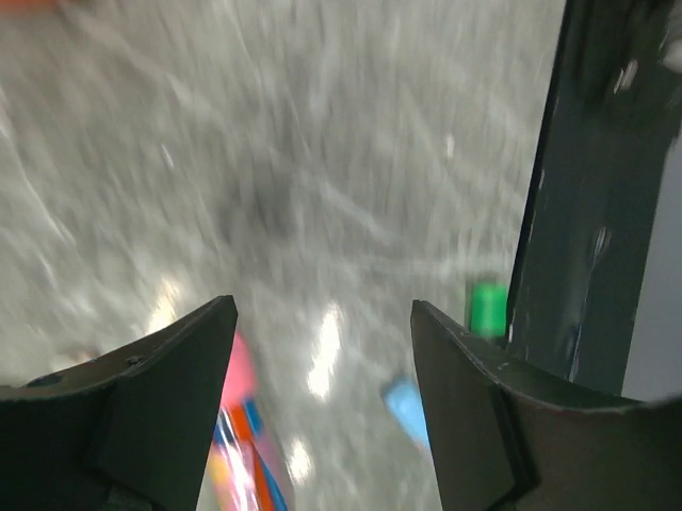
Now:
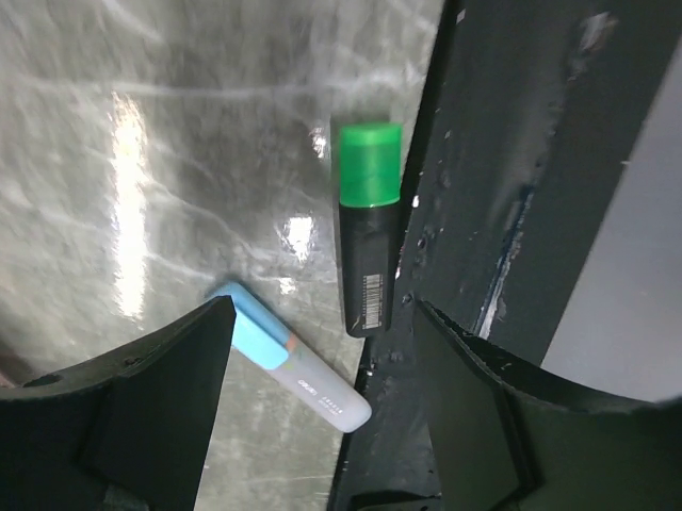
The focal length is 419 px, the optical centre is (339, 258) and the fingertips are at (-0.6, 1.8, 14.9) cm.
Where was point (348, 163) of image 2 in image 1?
[475, 307]
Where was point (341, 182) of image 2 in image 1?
[471, 316]
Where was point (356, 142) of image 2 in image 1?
[480, 298]
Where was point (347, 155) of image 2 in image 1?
[475, 304]
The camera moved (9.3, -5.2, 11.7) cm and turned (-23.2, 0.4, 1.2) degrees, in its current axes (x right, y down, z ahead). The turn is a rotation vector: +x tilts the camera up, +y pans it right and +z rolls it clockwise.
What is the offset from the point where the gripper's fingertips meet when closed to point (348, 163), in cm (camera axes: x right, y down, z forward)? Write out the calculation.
Same point in image 1: (475, 307)
Lens distortion: small
Corrected for the turn = (475, 307) rotated by (23.2, -0.4, -1.2) degrees = (476, 131)
Disparity in x = 476 - 348 = 128 px
Pixels from centre = 476 - 339 = 137 px
Depth = (focal length × move right - pixels from centre × move ahead) / disparity = (419 × 9.3 - 137 × 11.7) / 128 = (3896.7 - 1602.9) / 128 = 2293.8 / 128 = 17.9 cm
Right of the camera = (x - centre x) × depth / focal length = (348 - 339) × 17.9 / 419 = 0.4 cm
Down from the camera = (y - centre y) × depth / focal length = (163 - 258) × 17.9 / 419 = -4.1 cm
From the fingertips = (right, down, depth) - fingertips = (0.4, -4.1, 17.9) - (-0.6, 1.8, 14.9) = (1.0, -5.9, 3.0) cm
Would the fingertips close on that exact spot? no
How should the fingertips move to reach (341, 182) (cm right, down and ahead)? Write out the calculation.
Same point in image 1: (471, 316)
Lens distortion: small
Corrected for the turn = (471, 316) rotated by (23.2, -0.4, -1.2) degrees = (471, 140)
Disparity in x = 471 - 341 = 130 px
Pixels from centre = 471 - 339 = 132 px
Depth = (focal length × move right - pixels from centre × move ahead) / disparity = (419 × 9.3 - 132 × 11.7) / 130 = (3896.7 - 1544.4) / 130 = 2352.3 / 130 = 18.1 cm
Right of the camera = (x - centre x) × depth / focal length = (341 - 339) × 18.1 / 419 = 0.1 cm
Down from the camera = (y - centre y) × depth / focal length = (182 - 258) × 18.1 / 419 = -3.3 cm
From the fingertips = (right, down, depth) - fingertips = (0.1, -3.3, 18.1) - (-0.6, 1.8, 14.9) = (0.7, -5.1, 3.2) cm
Would the fingertips close on that exact spot? no
